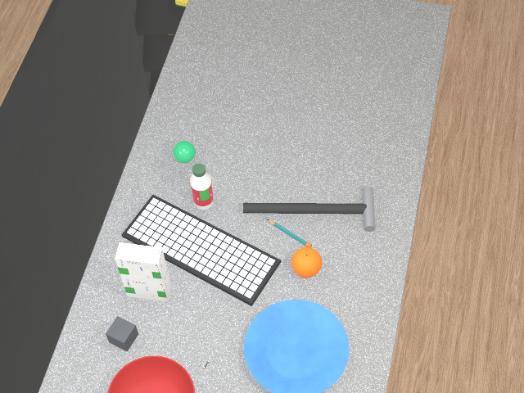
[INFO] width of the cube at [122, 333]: 6 cm
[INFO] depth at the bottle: 207 cm
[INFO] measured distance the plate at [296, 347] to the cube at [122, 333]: 38 cm
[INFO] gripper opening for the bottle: 5 cm
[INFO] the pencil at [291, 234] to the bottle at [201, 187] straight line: 24 cm
